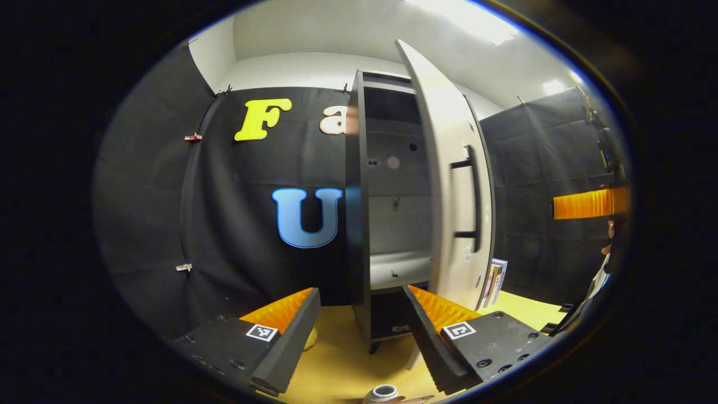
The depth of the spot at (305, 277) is 75.3 cm.
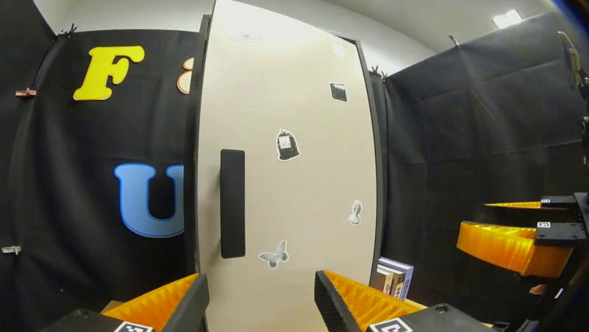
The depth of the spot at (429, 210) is 110.5 cm.
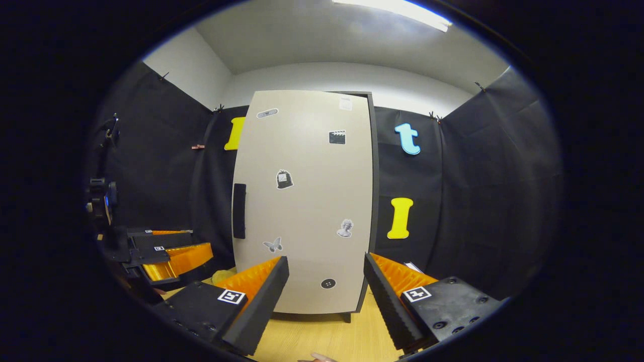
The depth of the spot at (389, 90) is 125.6 cm.
